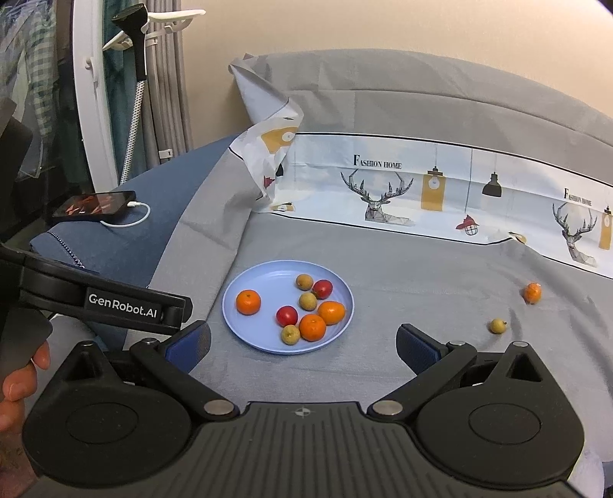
- the plate near [245, 326] distance from the spot at [421, 34] (millimeters): 871
- the spot at [109, 233] → the spot at [330, 18] length (millimeters): 838
- camera distance the spot at [109, 233] minus the spot at [104, 370] (millimeters): 280
- the plate near [245, 326] depth (from camera) (millimeters): 393
- camera range to the spot at [421, 34] (millimeters): 589
- closer: the spot at [276, 334] or the spot at [330, 18]: spot at [276, 334]
- measured depth of the spot at [161, 96] (millimeters): 813
